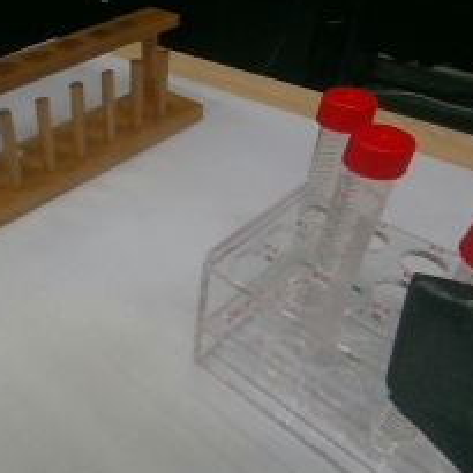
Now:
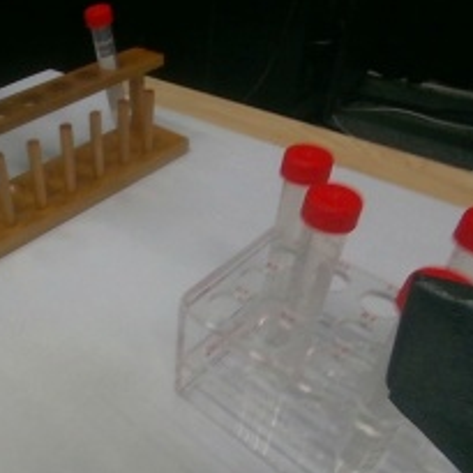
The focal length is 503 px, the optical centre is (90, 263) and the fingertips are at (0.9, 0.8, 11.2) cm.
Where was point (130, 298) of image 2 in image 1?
[144, 265]
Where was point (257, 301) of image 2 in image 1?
[287, 261]
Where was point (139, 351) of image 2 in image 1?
[154, 319]
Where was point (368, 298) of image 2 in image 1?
[408, 258]
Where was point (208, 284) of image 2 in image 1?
[236, 241]
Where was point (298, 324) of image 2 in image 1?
[334, 283]
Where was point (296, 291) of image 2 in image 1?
[331, 250]
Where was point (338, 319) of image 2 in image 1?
[377, 279]
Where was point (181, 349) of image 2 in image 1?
[202, 313]
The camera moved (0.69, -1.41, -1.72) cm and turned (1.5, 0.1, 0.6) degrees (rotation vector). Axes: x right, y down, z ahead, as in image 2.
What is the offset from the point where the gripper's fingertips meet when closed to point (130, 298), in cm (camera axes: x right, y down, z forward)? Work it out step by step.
Match in image 1: (144, 265)
Lens distortion: small
With the camera's turn undone = (144, 265) rotated by (-1.5, -0.1, -0.6) degrees = (143, 278)
Shift in y = 278 - 298 = -20 px
Pixels from centre = 278 - 263 = 15 px
Depth = (focal length * move down - pixels from centre * move ahead) / shift = (503 * (-1.41) - 15 * (-1.72)) / (-20) = (-709.23 - (-25.8)) / (-20) = -683.43 / (-20) = 34.2 cm
Right of the camera = (x - centre x) * depth / focal length = (130 - 90) * 34.2 / 503 = 2.7 cm
Down from the camera = (y - centre y) * depth / focal length = (298 - 263) * 34.2 / 503 = 2.4 cm
Offset = (right, down, depth) - fingertips = (2.7, 2.4, 34.2) - (0.9, 0.8, 11.2) = (1.8, 1.6, 23.0) cm
Between the fingers? no
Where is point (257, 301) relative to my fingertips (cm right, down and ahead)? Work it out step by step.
Match in image 1: (287, 261)
Lens distortion: small
With the camera's turn undone = (287, 261) rotated by (-1.5, -0.1, -0.6) degrees = (286, 272)
Shift in x = 286 - 257 = 29 px
Pixels from centre = 286 - 90 = 196 px
Depth = (focal length * move right - pixels from centre * move ahead) / shift = (503 * 0.69 - 196 * (-1.72)) / 29 = (347.07 - (-337.12)) / 29 = 684.19 / 29 = 23.6 cm
Right of the camera = (x - centre x) * depth / focal length = (257 - 90) * 23.6 / 503 = 7.8 cm
Down from the camera = (y - centre y) * depth / focal length = (301 - 263) * 23.6 / 503 = 1.8 cm
Offset = (right, down, depth) - fingertips = (7.8, 1.8, 23.6) - (0.9, 0.8, 11.2) = (6.9, 1.0, 12.4) cm
Between the fingers? no
